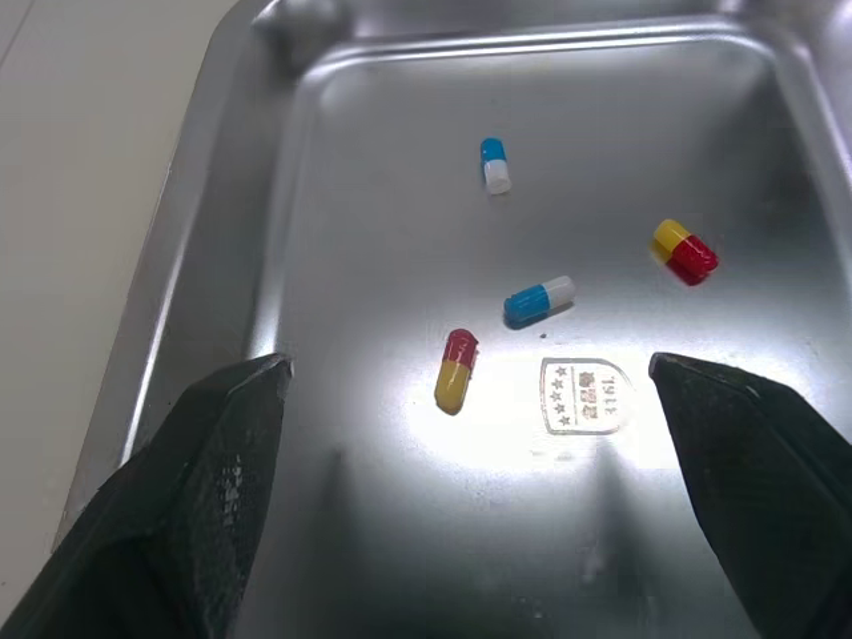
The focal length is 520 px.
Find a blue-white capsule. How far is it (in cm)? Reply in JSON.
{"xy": [539, 301], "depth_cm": 13.4}
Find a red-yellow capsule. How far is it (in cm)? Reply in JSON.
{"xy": [453, 369], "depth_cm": 13.3}
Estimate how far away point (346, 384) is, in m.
0.139
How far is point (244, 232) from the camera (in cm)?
14.9
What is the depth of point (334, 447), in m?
0.132
